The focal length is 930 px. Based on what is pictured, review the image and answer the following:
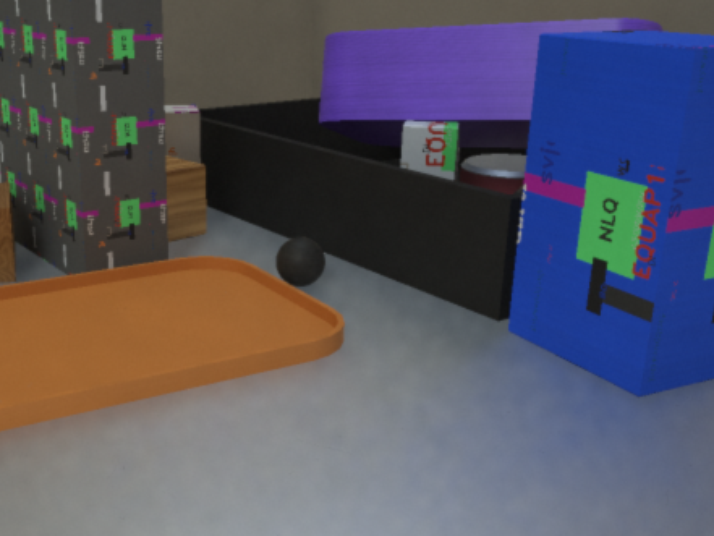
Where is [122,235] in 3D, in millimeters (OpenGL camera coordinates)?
(-156, 22, -607)

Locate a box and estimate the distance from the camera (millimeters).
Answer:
[80,102], 564 millimeters

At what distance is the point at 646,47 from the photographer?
1.485 feet

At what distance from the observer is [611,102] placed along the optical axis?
0.47 metres

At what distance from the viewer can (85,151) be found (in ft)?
1.88

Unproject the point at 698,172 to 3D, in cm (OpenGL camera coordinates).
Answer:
(15.5, 4.3, -45.6)

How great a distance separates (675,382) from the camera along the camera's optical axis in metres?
0.49

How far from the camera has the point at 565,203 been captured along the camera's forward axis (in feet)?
1.67

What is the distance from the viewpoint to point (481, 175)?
815 mm

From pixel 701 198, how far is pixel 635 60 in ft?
0.23

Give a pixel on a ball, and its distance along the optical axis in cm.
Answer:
(300, 261), 60.2 cm

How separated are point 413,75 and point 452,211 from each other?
6.34 inches

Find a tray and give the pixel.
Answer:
(59,348)

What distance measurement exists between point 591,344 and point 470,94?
0.831 feet

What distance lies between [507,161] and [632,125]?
0.39 meters

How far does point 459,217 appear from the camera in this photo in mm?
586

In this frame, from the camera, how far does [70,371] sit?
46.7cm
